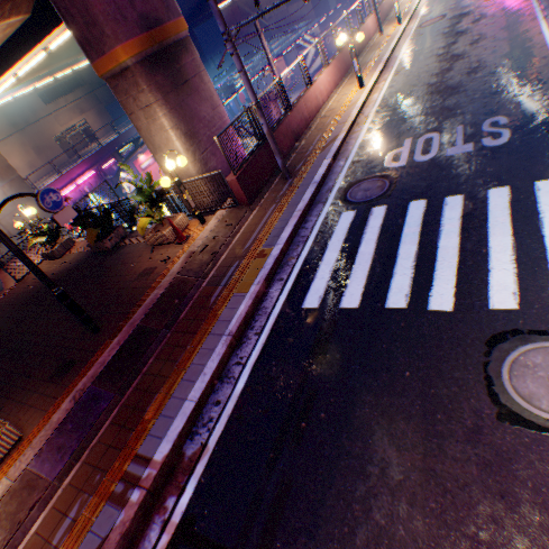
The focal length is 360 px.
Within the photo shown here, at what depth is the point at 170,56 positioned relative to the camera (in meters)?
10.5

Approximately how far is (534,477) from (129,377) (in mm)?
6324

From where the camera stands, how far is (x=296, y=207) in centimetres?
962

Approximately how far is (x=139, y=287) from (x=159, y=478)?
5373mm

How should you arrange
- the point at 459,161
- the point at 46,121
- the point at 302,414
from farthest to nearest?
1. the point at 46,121
2. the point at 459,161
3. the point at 302,414

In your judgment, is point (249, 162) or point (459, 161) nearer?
point (459, 161)

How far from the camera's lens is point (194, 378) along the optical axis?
626 centimetres

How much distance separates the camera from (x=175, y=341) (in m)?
7.30

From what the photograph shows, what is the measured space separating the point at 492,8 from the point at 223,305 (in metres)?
19.7

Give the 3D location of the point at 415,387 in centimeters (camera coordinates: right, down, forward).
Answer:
(184, 148, 480)

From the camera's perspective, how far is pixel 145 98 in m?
10.0

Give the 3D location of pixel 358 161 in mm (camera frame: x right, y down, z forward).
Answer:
(2451, -3341, 10701)

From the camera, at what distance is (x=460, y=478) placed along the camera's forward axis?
3.86 metres

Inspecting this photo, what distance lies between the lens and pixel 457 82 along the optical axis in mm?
12124

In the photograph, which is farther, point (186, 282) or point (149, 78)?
point (149, 78)

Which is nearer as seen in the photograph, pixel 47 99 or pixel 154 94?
pixel 154 94

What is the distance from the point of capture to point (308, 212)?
954 cm

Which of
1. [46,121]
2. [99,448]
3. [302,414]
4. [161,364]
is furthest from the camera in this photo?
[46,121]

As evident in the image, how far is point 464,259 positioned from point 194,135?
8.71m

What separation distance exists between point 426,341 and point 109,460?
522 centimetres

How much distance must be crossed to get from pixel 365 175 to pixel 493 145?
291 cm

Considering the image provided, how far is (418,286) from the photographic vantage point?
6.10 metres

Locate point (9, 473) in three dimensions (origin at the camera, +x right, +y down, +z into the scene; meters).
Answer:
(-4.56, 3.42, 5.97)
